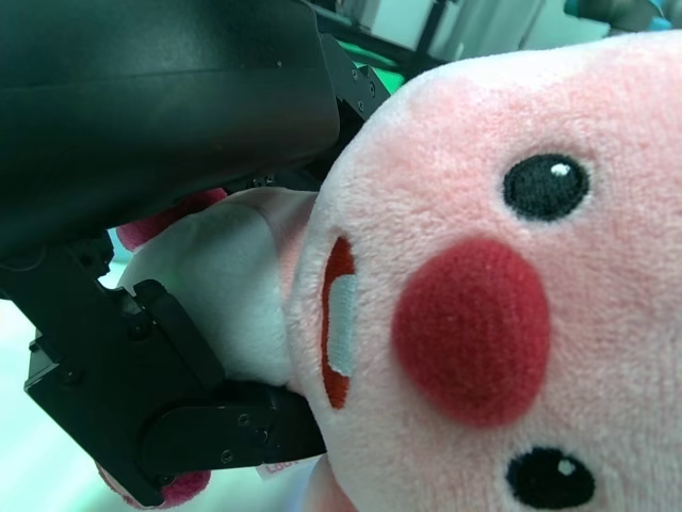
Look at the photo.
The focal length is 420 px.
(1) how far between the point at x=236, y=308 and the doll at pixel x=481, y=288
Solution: Roughly 2.0 inches in a straight line.
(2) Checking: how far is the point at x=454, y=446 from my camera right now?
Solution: Maybe 2.4 inches.
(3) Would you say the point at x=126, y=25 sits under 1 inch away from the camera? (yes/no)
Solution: No.
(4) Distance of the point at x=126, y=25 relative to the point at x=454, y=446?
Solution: About 2.9 inches, straight-line.
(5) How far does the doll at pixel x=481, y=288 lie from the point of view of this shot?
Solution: Around 2.3 inches.
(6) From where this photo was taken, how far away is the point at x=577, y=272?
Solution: Estimated at 2.2 inches.
